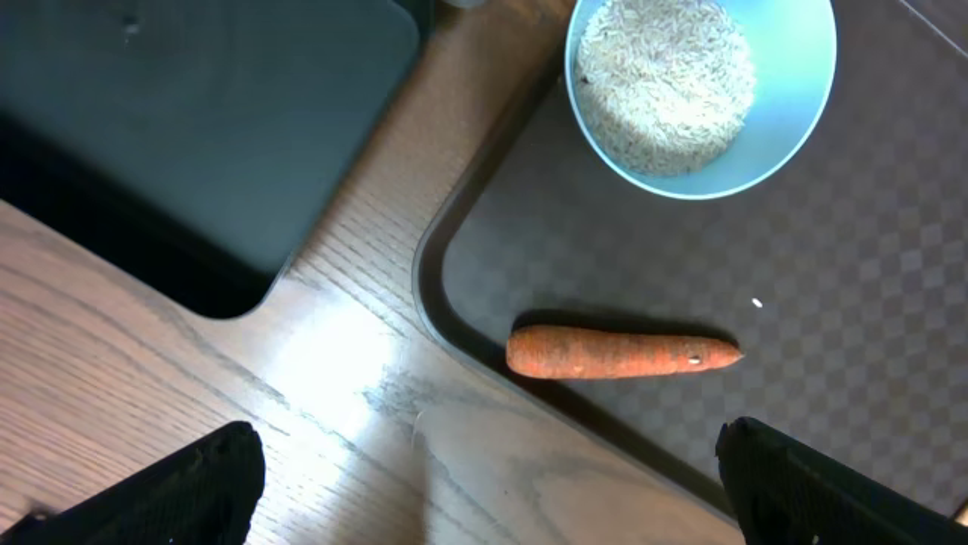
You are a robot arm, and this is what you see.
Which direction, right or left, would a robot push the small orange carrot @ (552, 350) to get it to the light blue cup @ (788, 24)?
right
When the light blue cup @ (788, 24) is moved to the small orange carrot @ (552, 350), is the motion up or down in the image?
down
